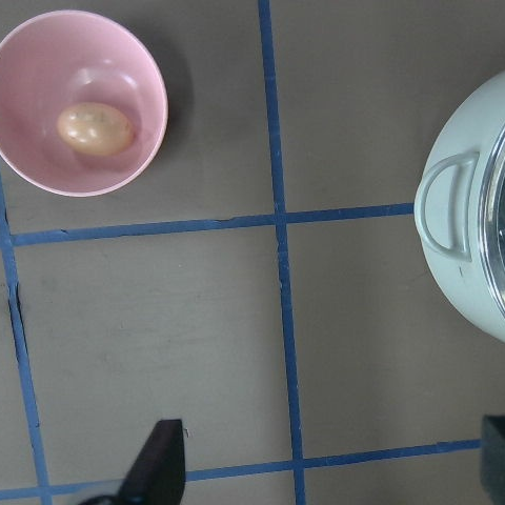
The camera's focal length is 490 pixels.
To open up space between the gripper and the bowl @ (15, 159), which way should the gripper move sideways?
Right.
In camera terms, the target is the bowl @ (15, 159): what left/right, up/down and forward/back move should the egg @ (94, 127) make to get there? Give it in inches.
1.8 inches left / 1.3 inches down / 1.3 inches back.
